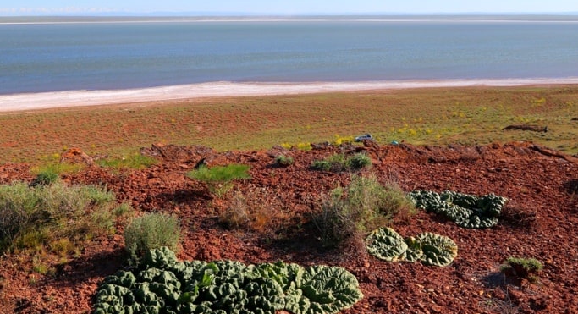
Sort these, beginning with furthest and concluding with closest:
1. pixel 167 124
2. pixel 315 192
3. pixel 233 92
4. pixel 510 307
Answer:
pixel 233 92 → pixel 167 124 → pixel 315 192 → pixel 510 307

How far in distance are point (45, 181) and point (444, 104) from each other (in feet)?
78.7

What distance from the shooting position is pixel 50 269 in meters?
4.93

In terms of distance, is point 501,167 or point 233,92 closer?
point 501,167

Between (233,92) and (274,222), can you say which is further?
(233,92)

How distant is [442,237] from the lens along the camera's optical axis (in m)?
5.84

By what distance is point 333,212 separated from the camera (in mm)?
5753

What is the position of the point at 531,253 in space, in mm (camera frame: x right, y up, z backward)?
(2516, -1000, -5649)

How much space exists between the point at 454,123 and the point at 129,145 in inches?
515

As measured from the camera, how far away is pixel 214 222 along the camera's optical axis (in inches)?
246

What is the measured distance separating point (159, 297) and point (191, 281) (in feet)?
1.02

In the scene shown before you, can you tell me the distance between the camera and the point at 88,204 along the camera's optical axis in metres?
5.95

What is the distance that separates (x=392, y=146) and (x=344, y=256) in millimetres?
4852

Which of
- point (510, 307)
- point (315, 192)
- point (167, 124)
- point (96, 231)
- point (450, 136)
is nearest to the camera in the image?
point (510, 307)

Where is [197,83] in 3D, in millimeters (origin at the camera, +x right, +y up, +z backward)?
(-6680, 5376, -39487)

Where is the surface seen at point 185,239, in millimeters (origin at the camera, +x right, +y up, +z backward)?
(-1088, -873, -5664)

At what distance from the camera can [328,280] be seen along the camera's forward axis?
4840 millimetres

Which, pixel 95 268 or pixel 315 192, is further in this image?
pixel 315 192

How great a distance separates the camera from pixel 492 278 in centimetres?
513

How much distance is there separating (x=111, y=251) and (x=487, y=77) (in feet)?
141

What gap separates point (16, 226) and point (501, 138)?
584 inches

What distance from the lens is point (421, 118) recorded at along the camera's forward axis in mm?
23970

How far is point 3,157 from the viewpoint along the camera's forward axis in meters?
16.8
